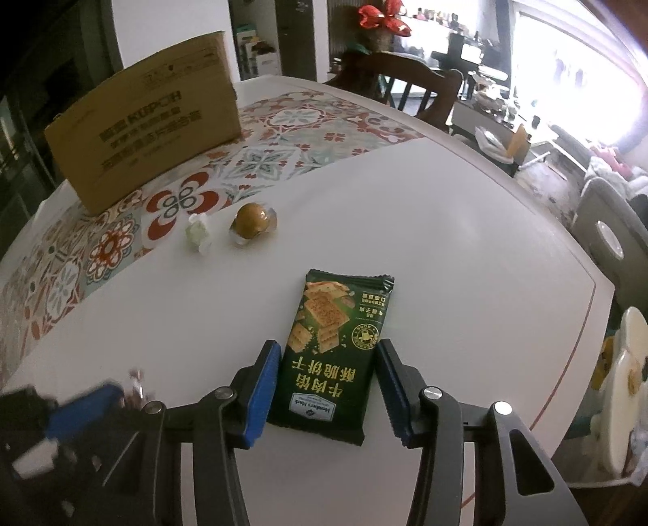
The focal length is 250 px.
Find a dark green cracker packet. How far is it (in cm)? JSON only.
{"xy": [332, 347], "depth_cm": 11.6}
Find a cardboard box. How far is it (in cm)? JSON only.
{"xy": [141, 117], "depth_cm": 16.8}
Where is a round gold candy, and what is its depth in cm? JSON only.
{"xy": [251, 221], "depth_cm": 16.2}
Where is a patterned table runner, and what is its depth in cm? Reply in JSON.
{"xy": [121, 235], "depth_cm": 18.4}
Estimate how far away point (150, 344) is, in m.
0.127
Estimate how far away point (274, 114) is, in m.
0.308
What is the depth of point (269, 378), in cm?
9.6
